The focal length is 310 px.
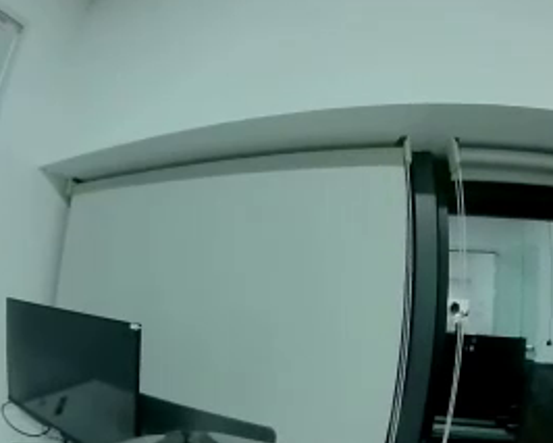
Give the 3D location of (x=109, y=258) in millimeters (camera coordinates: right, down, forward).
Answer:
(-653, 136, 1109)

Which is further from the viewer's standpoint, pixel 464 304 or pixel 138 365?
pixel 464 304

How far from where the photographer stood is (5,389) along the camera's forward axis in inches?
33.94

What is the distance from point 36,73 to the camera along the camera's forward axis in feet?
3.78

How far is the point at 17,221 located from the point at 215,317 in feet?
3.14

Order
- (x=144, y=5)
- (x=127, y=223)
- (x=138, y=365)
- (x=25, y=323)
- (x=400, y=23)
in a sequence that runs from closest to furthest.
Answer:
(x=138, y=365), (x=25, y=323), (x=400, y=23), (x=127, y=223), (x=144, y=5)

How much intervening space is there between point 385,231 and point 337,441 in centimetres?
61.3

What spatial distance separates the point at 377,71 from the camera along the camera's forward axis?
0.90 m

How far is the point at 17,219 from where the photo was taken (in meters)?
1.04

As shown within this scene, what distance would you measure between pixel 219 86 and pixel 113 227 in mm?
673

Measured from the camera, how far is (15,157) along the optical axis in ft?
3.43

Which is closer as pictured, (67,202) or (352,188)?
(352,188)

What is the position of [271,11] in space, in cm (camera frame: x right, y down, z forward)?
(1.6, -74.5, 106.5)

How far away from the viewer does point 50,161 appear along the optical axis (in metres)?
1.13

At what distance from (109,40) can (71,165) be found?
0.65 meters

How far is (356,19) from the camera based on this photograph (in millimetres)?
973

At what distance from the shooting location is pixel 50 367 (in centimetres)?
65.1

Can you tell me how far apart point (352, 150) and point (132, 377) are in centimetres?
89.2

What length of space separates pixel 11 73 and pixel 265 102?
44.44 inches

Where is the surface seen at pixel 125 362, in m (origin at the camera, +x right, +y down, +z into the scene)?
(-0.315, 0.304, 0.573)

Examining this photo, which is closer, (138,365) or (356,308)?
(138,365)

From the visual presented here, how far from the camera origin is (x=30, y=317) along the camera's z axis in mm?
708

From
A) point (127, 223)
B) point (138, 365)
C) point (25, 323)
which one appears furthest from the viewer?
point (127, 223)
